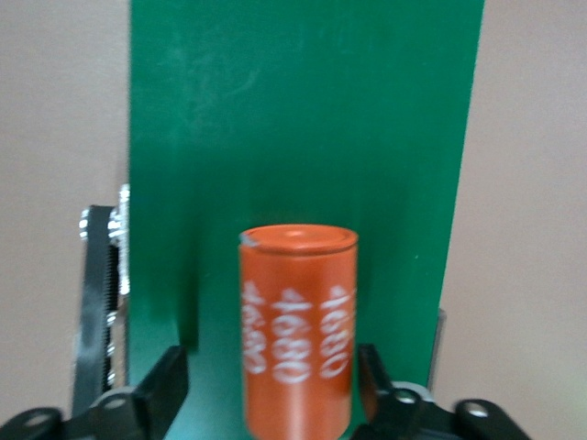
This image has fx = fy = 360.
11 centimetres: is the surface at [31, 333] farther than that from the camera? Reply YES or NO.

YES

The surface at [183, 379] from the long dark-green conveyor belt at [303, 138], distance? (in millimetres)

114 millimetres

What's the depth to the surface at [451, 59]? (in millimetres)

156 millimetres

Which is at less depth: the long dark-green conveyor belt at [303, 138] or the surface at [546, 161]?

the long dark-green conveyor belt at [303, 138]

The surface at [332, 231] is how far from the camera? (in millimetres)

143 millimetres

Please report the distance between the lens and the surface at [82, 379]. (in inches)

6.5 inches

